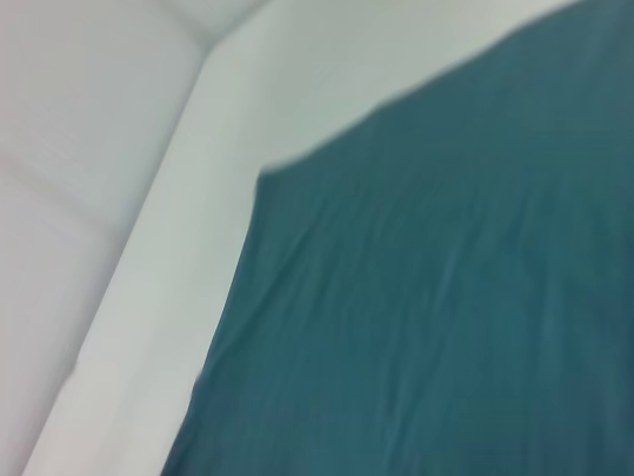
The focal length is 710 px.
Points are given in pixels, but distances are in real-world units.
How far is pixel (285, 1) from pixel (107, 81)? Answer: Approx. 29.4 centimetres.
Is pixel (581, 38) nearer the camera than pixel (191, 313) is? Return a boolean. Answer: True
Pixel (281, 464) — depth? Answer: Approx. 50.4 centimetres.
